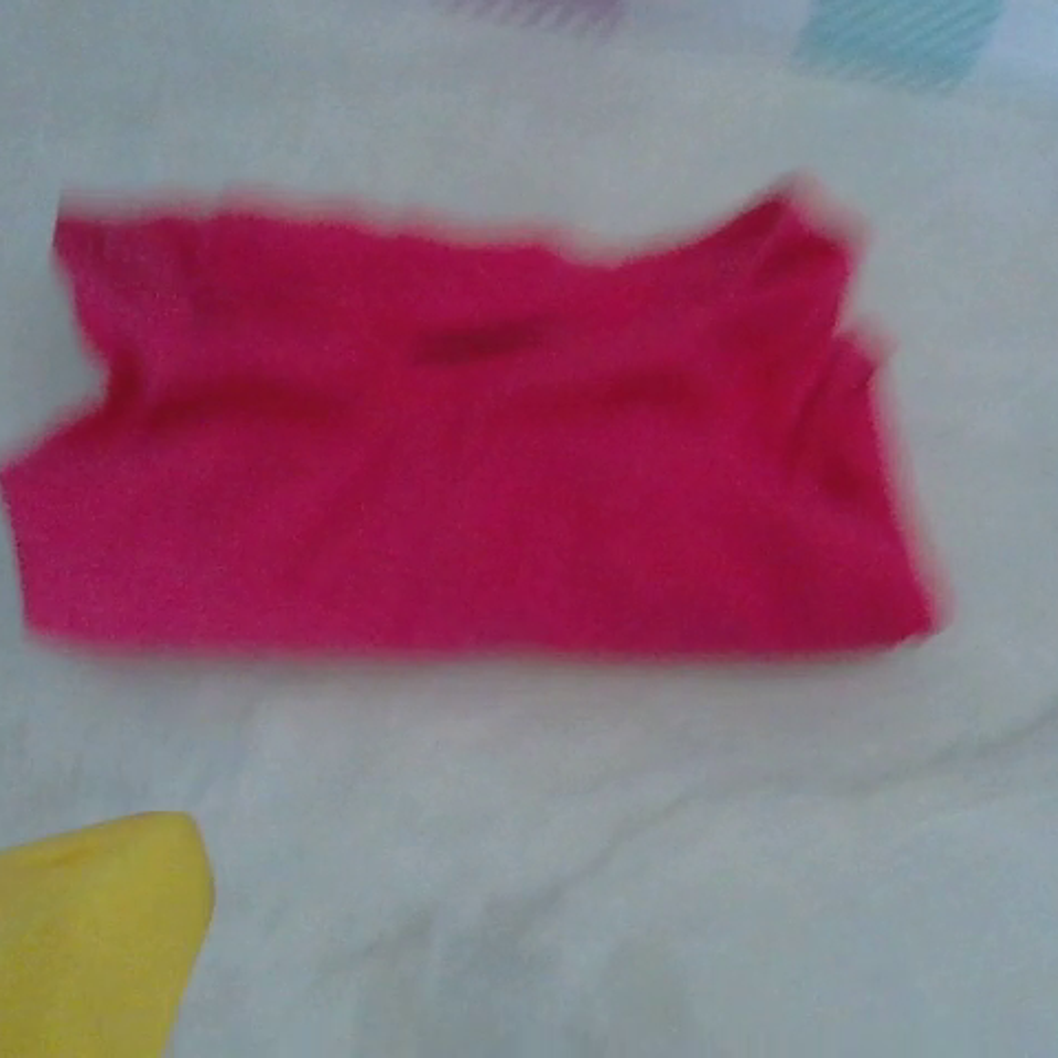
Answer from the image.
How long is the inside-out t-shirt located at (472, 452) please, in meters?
Around 0.260 m.
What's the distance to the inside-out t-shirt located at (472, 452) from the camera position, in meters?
Around 0.257 m.
